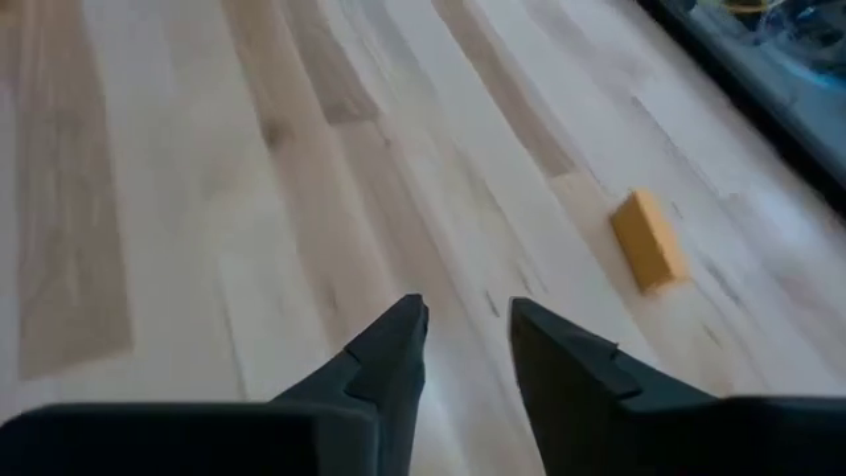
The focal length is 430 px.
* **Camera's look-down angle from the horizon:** 59 deg
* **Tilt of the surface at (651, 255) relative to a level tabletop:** 82 deg
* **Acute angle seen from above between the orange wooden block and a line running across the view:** 77 deg
